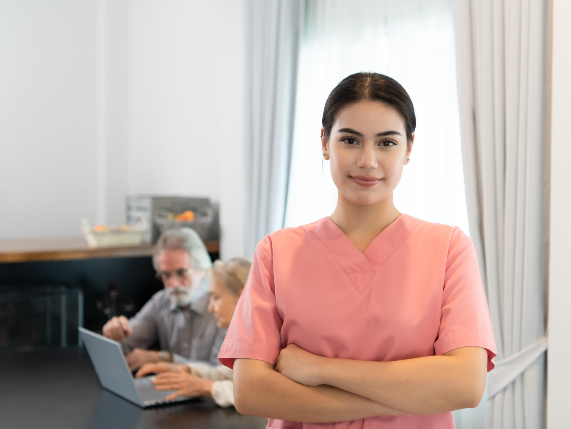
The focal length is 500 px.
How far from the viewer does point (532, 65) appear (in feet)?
4.97

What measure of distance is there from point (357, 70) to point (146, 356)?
4.91ft

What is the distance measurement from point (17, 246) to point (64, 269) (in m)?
0.25

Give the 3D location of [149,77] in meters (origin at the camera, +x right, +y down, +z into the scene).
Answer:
(-0.98, -0.99, 3.65)

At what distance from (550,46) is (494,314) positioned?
0.84m

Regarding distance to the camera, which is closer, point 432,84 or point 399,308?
point 399,308

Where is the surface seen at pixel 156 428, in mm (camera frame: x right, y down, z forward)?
(-328, 542, 1280)

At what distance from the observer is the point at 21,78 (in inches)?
137

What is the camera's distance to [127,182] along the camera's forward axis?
3.85 metres

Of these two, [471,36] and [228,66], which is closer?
[471,36]

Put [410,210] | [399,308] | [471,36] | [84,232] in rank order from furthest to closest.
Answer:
[84,232], [410,210], [471,36], [399,308]

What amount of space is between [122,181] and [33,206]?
2.06 ft

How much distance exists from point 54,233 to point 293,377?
3188 millimetres

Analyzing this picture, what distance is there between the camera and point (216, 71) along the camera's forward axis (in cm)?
312

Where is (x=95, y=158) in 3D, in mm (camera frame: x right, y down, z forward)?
(-1425, -416, 3782)

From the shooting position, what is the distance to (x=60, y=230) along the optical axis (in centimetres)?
365

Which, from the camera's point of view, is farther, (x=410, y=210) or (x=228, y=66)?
(x=228, y=66)

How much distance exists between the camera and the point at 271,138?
257 centimetres

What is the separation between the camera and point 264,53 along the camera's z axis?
2591 mm

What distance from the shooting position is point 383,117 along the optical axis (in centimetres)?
92

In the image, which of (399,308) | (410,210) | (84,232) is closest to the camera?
(399,308)

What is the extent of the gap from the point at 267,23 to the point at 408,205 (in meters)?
1.25

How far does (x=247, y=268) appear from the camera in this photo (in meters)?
1.83
